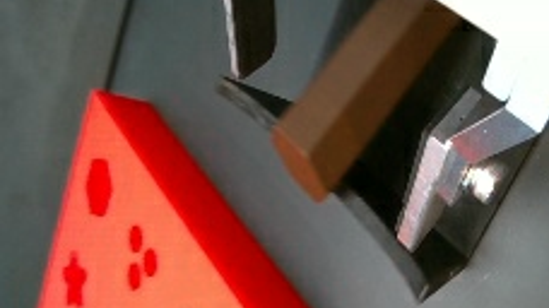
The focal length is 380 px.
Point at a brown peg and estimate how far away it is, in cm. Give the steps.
Pixel: (331, 126)
Opposite edges: (328, 64), (391, 111)
Size in pixels = √((391 - 328)² + (111 - 64)²) = 79 px
True size ≈ 3.0 cm
Depth = focal length · true size / size in pixels = 380 · 3.0 / 79 = 14.4 cm
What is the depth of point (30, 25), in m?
0.336
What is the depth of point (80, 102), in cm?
36.4
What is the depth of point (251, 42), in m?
0.161
